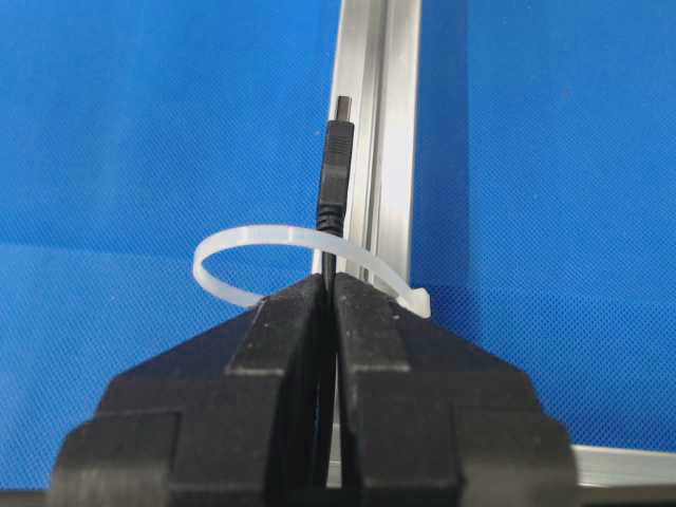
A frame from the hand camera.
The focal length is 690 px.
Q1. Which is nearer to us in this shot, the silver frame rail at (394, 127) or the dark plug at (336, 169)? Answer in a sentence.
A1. That would be the dark plug.

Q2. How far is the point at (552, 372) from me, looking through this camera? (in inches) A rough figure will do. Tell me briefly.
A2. Roughly 9 in from the viewpoint.

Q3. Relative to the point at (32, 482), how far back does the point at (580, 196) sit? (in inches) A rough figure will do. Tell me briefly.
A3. 2 in behind.

